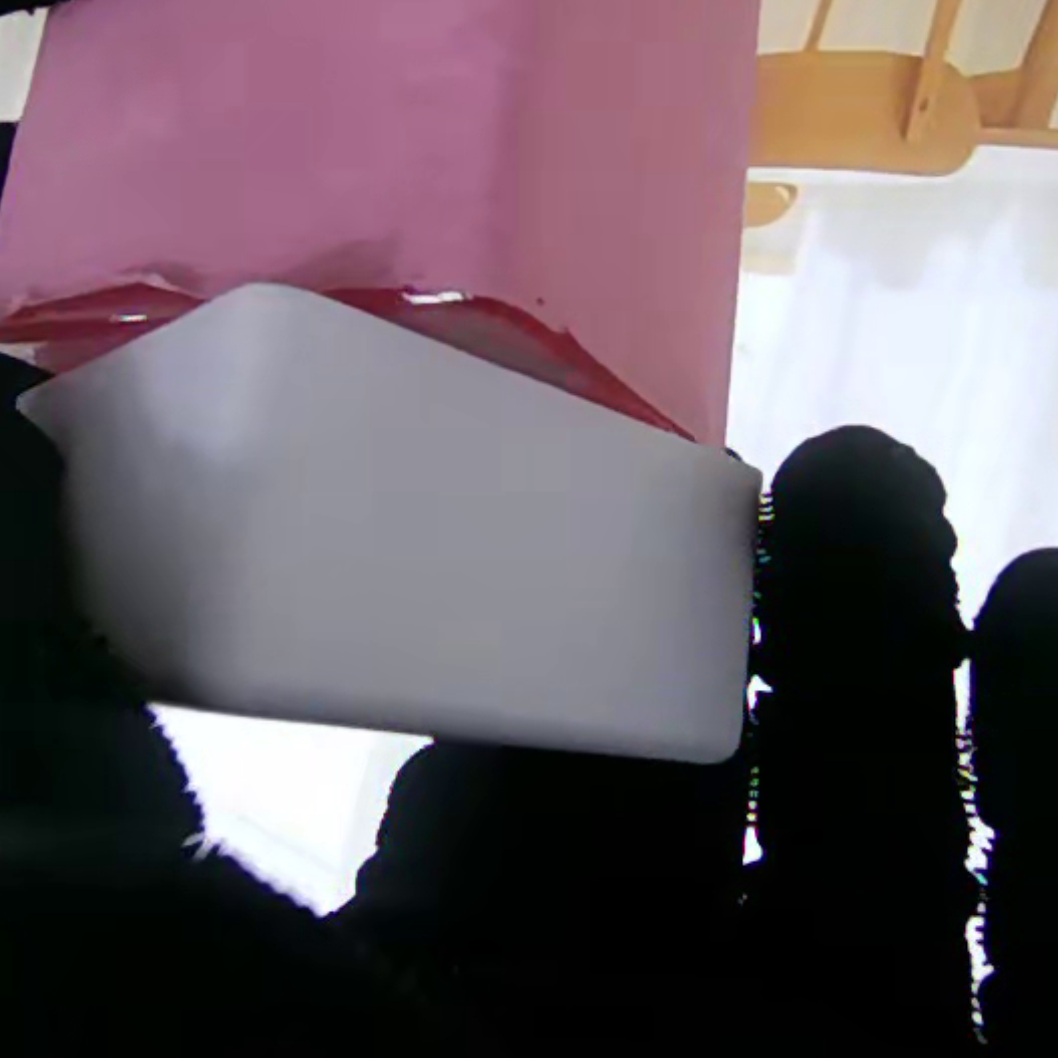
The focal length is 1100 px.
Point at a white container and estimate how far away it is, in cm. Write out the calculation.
Location: (402, 551)
Opposite edges: (364, 726), (407, 331)
Span in pixels = √((407 - 364)² + (726 - 331)²) = 397 px
Actual span ≈ 2.8 cm
Depth = focal length · actual span / span in pixels = 1100 · 2.8 / 397 = 7.8 cm
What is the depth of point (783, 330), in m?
0.479
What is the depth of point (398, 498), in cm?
7.8
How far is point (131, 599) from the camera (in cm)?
7.2
